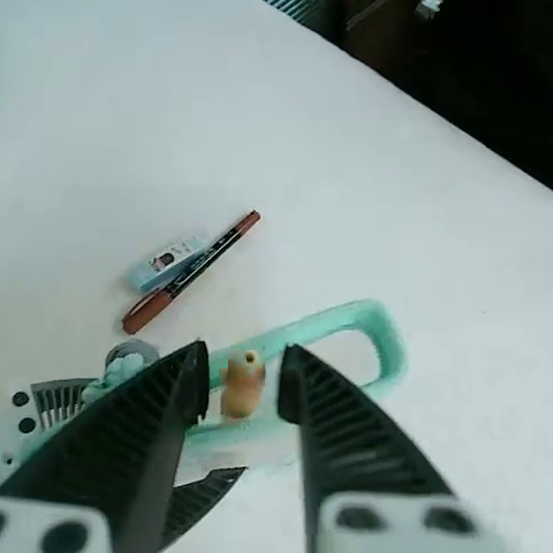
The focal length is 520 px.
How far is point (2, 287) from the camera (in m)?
0.395
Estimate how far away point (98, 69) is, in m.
0.492
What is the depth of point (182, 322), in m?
0.388
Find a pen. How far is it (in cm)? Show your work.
Pixel: (157, 300)
Endpoints: (123, 329), (259, 217)
Span in pixels = √((259 − 123)² + (329 − 217)²) = 176 px
Physical span ≈ 13.8 cm
Depth = focal length × physical span ÷ span in pixels = 520 × 13.8 ÷ 176 = 40.8 cm
